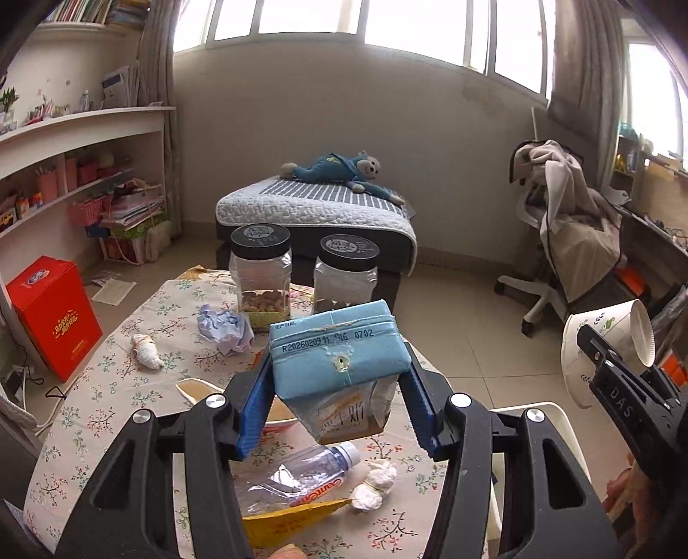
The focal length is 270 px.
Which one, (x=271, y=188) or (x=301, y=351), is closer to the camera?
(x=301, y=351)

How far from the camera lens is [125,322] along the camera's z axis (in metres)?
0.395

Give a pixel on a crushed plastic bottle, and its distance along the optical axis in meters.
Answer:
(301, 473), 0.212 meters

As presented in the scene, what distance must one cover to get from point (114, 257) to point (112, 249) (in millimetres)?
48

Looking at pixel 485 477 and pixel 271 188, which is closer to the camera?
pixel 485 477

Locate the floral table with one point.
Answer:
[99,413]

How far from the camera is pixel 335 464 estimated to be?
0.228m

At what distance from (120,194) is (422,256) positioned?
4.991 ft

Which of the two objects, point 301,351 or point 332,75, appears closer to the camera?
point 301,351

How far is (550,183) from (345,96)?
0.910m

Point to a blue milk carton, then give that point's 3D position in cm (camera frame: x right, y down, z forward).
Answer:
[338,353], at (0.0, 2.2, 8.5)

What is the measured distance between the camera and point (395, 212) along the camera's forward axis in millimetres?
717

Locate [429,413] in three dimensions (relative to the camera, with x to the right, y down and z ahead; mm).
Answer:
(27, 38, 69)

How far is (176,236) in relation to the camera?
4.059 feet

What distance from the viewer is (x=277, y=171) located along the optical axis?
1.151m

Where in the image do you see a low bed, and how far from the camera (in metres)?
[318,215], 0.658 metres

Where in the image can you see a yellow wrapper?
[284, 523]

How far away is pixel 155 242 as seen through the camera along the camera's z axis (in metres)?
1.041

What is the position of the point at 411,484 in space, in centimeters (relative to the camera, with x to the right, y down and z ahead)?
(8.7, 23.8, 24.2)

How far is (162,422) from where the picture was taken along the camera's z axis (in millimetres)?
63

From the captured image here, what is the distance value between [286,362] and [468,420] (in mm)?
59

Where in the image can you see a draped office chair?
[568, 232]

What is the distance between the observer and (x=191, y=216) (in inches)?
50.31
